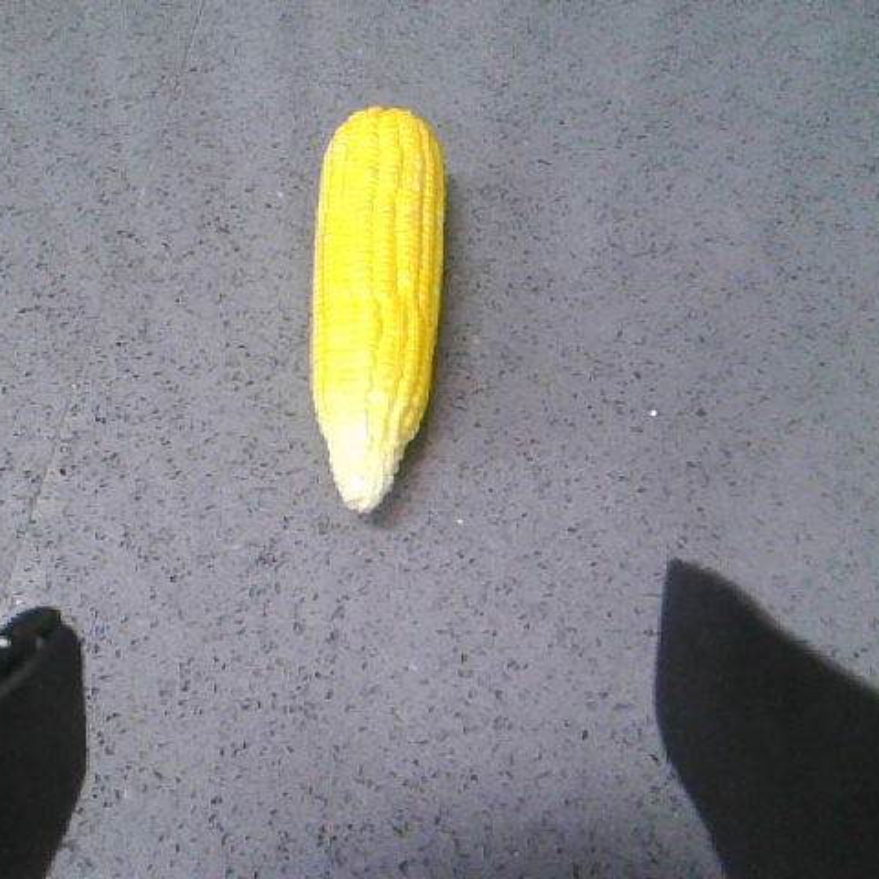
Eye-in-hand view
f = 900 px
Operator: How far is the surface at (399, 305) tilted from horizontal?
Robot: 21°
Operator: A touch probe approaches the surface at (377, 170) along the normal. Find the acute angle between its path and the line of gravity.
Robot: 4°
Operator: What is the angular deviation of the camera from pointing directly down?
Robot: 35°
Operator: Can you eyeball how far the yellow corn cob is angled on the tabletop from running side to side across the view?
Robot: 90°
